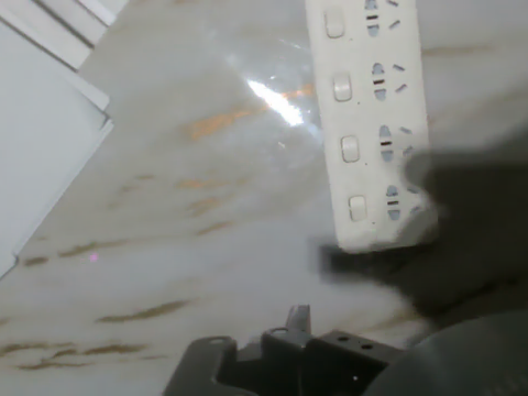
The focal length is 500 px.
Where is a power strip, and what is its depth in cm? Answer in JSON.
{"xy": [363, 31], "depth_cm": 33.3}
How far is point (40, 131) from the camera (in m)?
0.371
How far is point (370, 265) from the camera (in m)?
0.382
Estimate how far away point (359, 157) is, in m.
0.343
